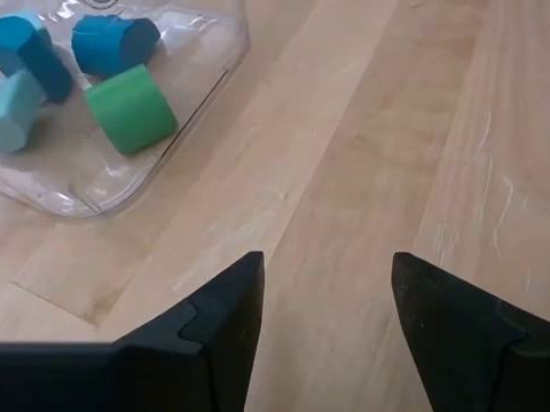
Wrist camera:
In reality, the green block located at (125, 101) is 2.9 centimetres wide.
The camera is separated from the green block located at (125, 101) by 16.0 centimetres.
